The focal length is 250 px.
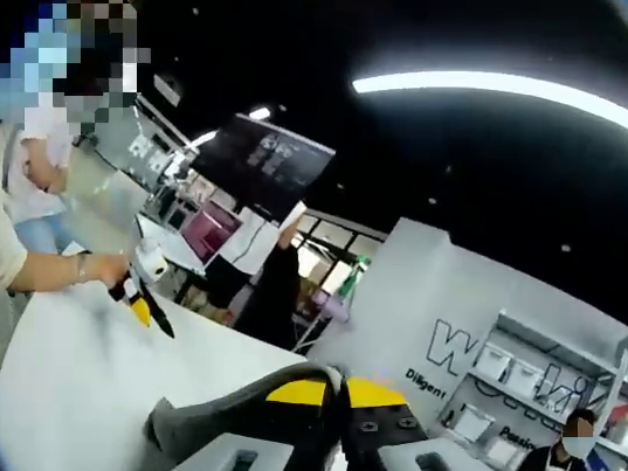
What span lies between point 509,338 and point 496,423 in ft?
2.976

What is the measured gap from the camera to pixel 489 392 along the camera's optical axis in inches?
63.66

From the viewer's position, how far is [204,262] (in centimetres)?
84.5

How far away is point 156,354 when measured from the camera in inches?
15.83

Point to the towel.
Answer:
(206, 411)

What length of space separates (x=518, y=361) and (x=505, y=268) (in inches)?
52.16

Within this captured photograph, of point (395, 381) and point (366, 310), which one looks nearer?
point (395, 381)

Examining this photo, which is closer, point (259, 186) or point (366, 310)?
point (259, 186)

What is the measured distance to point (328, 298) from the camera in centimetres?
243.1

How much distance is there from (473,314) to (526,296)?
701 mm

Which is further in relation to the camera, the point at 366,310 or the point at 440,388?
the point at 366,310

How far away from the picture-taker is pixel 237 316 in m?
2.344

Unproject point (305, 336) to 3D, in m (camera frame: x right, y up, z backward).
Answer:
(-0.102, -1.129, -2.635)

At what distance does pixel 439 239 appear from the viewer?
2879 mm

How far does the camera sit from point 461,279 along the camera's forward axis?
2.482 meters

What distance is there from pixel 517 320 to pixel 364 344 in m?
1.744

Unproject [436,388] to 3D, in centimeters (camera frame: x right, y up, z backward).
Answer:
(125.7, -154.9, -195.9)

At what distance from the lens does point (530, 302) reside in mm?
1851
